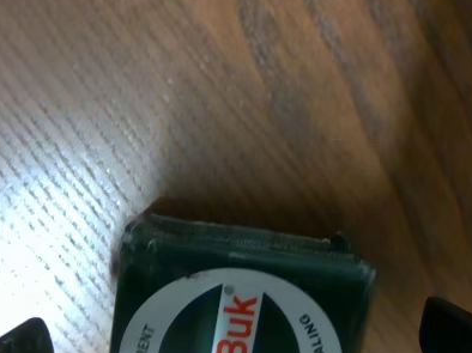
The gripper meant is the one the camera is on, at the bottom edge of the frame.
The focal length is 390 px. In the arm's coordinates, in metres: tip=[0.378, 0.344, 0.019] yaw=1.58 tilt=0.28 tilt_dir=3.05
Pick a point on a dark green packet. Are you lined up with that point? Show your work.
Dark green packet: at (243, 298)
Where the gripper would land: (222, 341)
Gap right in the picture ≈ 0.005 m
Gap up in the picture ≈ 0.011 m
Picture right, in the arm's axes = (cos(yaw), sin(yaw)) = (cos(1.58), sin(1.58)) = (-0.009, 1.000)
Picture up, in the arm's axes = (-sin(yaw), cos(yaw)) = (-1.000, -0.009)
Move = gap right * picture right + gap up * picture up = 0.005 * (-0.009, 1.000) + 0.011 * (-1.000, -0.009) = (-0.011, 0.005) m
Target = tip + move = (0.378, 0.344) + (-0.011, 0.005) = (0.367, 0.349) m
Length of the move = sqrt((-0.011)^2 + 0.005^2) = 0.012 m
Lined up (within 0.02 m)? 0.012 < 0.02, so yes
